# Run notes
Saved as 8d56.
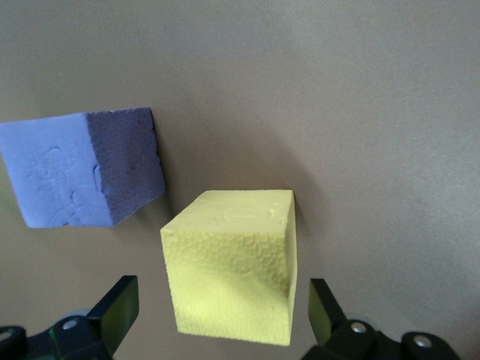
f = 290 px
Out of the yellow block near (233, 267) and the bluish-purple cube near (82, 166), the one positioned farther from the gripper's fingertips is the bluish-purple cube.
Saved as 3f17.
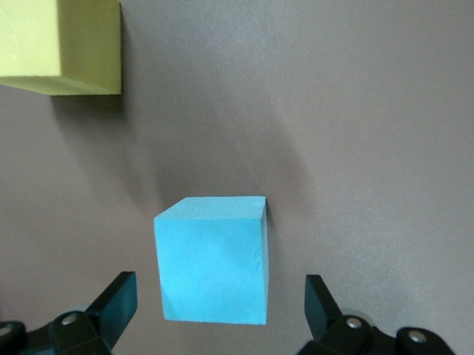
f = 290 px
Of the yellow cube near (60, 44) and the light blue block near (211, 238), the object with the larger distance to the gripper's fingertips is the yellow cube.
